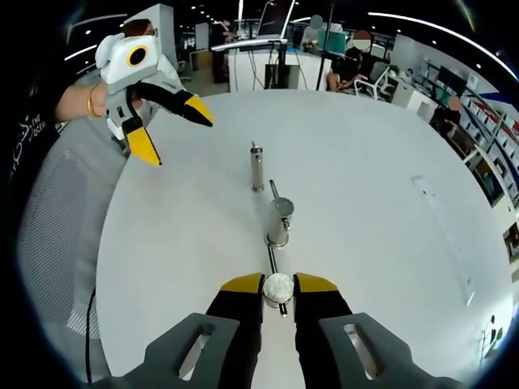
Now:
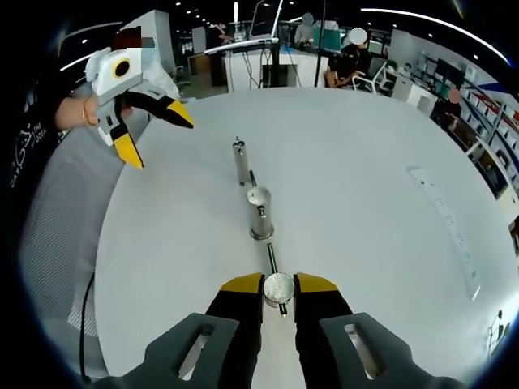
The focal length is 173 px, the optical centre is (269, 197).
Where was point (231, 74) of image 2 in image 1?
[235, 72]
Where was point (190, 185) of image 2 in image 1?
[200, 188]
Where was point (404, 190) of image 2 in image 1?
[407, 200]
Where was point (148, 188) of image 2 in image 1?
[154, 188]
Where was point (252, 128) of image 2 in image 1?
[262, 130]
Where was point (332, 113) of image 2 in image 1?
[339, 119]
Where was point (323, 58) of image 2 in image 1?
[326, 60]
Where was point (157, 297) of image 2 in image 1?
[168, 303]
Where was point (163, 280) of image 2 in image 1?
[174, 287]
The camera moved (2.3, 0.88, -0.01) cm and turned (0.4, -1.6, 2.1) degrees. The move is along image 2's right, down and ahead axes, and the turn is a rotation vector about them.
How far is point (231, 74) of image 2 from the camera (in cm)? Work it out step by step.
In image 1: (235, 72)
Lens distortion: too large to triangulate
Depth by eye ≈ 151.6 cm
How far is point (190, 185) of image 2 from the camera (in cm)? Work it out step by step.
In image 1: (200, 188)
Lens distortion: too large to triangulate
Depth by eye ≈ 23.3 cm
